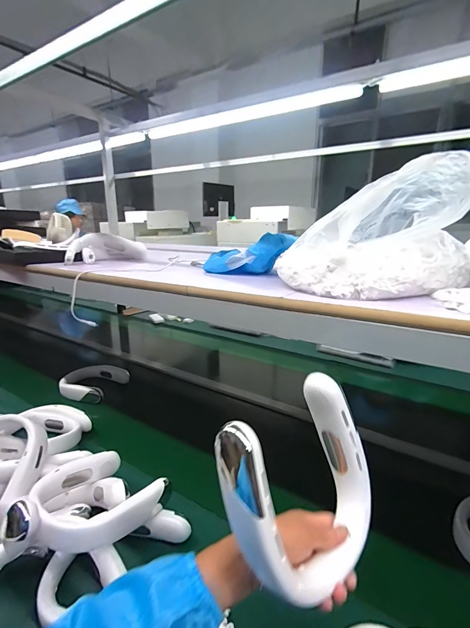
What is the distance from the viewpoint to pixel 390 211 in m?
0.585

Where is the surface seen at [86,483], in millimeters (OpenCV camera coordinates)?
(-298, 340, 636)

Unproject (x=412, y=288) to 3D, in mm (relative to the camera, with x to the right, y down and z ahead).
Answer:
(243, -34, 434)

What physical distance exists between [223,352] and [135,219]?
1273 mm

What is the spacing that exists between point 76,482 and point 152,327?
1439mm

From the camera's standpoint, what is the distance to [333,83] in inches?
51.72

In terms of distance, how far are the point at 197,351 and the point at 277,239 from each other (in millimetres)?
1950

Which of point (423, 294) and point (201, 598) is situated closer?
point (201, 598)

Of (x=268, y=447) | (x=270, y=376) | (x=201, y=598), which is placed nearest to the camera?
(x=201, y=598)

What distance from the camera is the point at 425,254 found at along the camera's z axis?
44.7 centimetres

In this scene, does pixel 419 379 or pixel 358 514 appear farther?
pixel 419 379

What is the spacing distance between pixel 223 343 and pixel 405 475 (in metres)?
1.199

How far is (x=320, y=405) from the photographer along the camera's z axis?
1.343 feet

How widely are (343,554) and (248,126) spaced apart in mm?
1733

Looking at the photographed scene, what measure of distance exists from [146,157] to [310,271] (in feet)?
5.662

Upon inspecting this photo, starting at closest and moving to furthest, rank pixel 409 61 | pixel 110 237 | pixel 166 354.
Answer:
1. pixel 110 237
2. pixel 409 61
3. pixel 166 354

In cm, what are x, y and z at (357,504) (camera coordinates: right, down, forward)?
(15.3, 23.7, 39.6)

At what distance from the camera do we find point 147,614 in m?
0.301

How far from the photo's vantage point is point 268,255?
65.4 centimetres

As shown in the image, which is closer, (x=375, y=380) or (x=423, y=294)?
(x=423, y=294)

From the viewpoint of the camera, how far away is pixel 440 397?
1263 mm

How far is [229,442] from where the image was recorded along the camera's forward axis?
1.097 ft

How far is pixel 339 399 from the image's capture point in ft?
1.319
